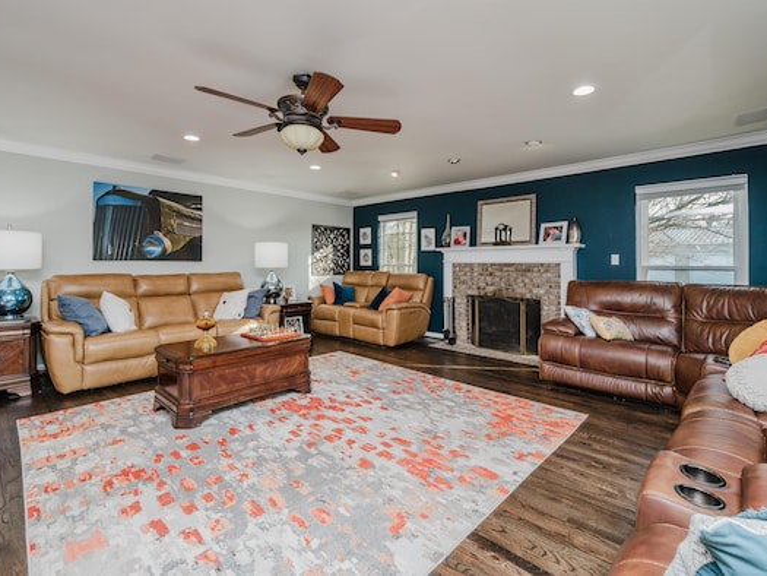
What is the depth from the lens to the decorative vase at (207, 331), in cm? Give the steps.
Opposite edges: (206, 310), (206, 352)
Physical size across the view ≈ 32.6 cm
Size in pixels = 352 - 310 = 42 px
Focal length ≈ 390 px
Depth = focal length × physical size / size in pixels = 390 × 32.6 / 42 = 302.7 cm
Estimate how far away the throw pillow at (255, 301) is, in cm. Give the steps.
Opposite edges: (258, 288), (252, 318)
Physical size across the view ≈ 37.9 cm
Size in pixels = √((258 - 252)² + (318 - 288)²) = 31 px
Depth = focal length × physical size / size in pixels = 390 × 37.9 / 31 = 476.8 cm
